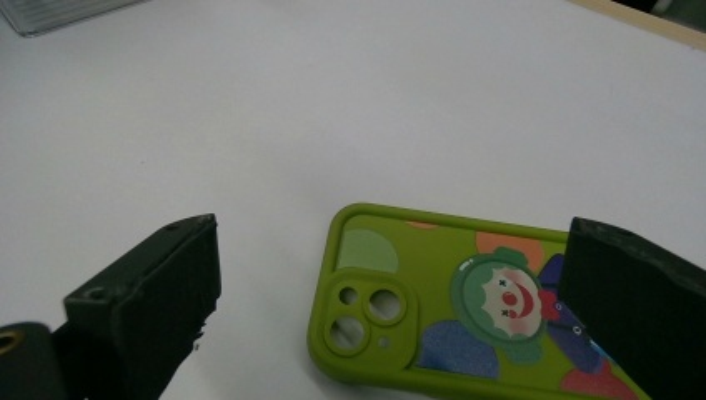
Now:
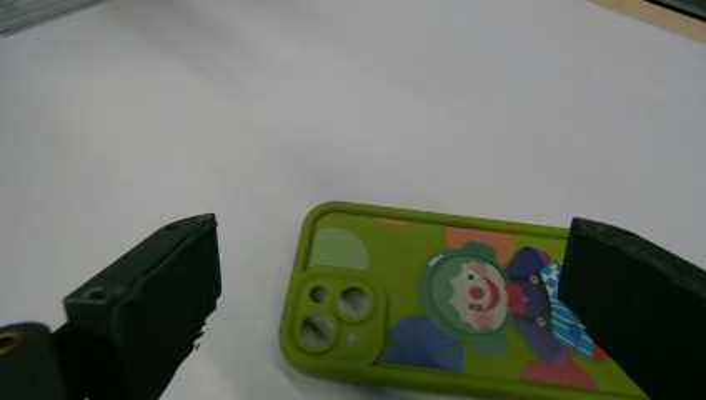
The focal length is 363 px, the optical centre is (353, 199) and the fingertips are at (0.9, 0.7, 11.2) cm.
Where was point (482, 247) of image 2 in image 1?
[513, 253]
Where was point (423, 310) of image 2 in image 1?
[455, 315]
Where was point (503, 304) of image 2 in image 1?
[537, 311]
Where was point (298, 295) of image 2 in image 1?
[327, 296]
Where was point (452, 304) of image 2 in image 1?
[484, 309]
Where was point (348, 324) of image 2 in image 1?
[379, 327]
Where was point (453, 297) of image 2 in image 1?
[486, 303]
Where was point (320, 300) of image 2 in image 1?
[349, 302]
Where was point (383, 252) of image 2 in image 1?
[413, 255]
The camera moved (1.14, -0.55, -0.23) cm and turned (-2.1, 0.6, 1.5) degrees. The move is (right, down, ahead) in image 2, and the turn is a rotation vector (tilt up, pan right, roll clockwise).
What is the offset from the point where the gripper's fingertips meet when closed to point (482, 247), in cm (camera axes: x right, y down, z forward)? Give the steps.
Match in image 1: (513, 253)
Lens distortion: small
Without the rotation = (513, 253) rotated by (2.1, -0.6, -1.5) degrees = (509, 235)
Disparity in x = 509 − 482 = 27 px
Pixels from centre = 509 − 353 = 156 px
Depth = (focal length × move right − pixels from centre × move ahead) ÷ disparity = (363 × 1.14 − 156 × (-0.23)) ÷ 27 = (413.82 − (-35.88)) ÷ 27 = 449.7 ÷ 27 = 16.7 cm
Right of the camera = (x − centre x) × depth ÷ focal length = (482 − 353) × 16.7 ÷ 363 = 5.9 cm
Down from the camera = (y − centre y) × depth ÷ focal length = (247 − 199) × 16.7 ÷ 363 = 2.2 cm
From the fingertips = (right, down, depth) − fingertips = (5.9, 2.2, 16.7) − (0.9, 0.7, 11.2) = (5.0, 1.5, 5.5) cm
Between the fingers? no
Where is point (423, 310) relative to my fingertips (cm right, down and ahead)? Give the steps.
Match in image 1: (455, 315)
Lens distortion: small
Without the rotation = (455, 315) rotated by (2.1, -0.6, -1.5) degrees = (453, 298)
Disparity in x = 453 − 423 = 30 px
Pixels from centre = 453 − 353 = 100 px
Depth = (focal length × move right − pixels from centre × move ahead) ÷ disparity = (363 × 1.14 − 100 × (-0.23)) ÷ 30 = (413.82 − (-23)) ÷ 30 = 436.82 ÷ 30 = 14.6 cm
Right of the camera = (x − centre x) × depth ÷ focal length = (423 − 353) × 14.6 ÷ 363 = 2.8 cm
Down from the camera = (y − centre y) × depth ÷ focal length = (310 − 199) × 14.6 ÷ 363 = 4.5 cm
From the fingertips = (right, down, depth) − fingertips = (2.8, 4.5, 14.6) − (0.9, 0.7, 11.2) = (1.9, 3.8, 3.4) cm
Between the fingers? no
